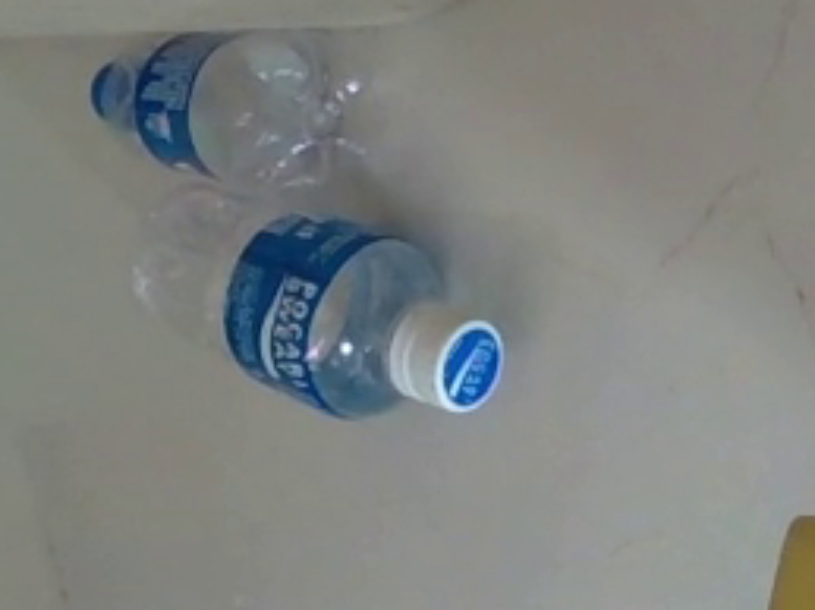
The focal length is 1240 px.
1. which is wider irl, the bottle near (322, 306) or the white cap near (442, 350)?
The bottle.
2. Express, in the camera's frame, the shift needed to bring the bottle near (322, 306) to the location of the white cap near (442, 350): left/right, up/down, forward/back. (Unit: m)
Right by 0.035 m, down by 0.010 m, back by 0.021 m.
